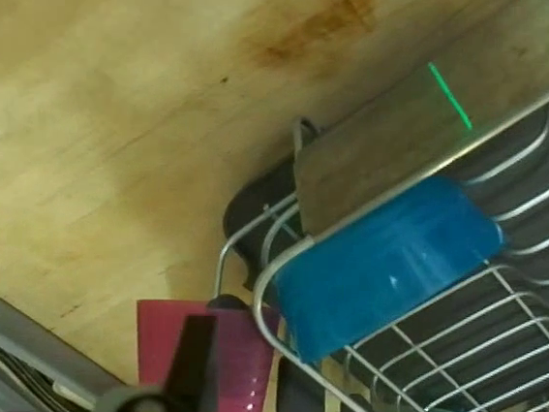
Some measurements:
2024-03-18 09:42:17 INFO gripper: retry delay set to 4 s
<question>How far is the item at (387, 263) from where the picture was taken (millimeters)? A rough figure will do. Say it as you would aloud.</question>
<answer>three hundred two millimetres</answer>
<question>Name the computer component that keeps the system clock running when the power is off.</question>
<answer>The CMOS battery</answer>
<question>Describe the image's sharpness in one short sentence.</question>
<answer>The image is somewhat soft and grainy, with a blurry dark shape near the bottom.</answer>
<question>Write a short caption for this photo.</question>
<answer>Wire rack on a wooden surface</answer>
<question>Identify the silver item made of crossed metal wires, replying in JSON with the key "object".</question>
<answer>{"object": "wire rack"}</answer>
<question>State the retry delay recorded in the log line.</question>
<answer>4 s</answer>
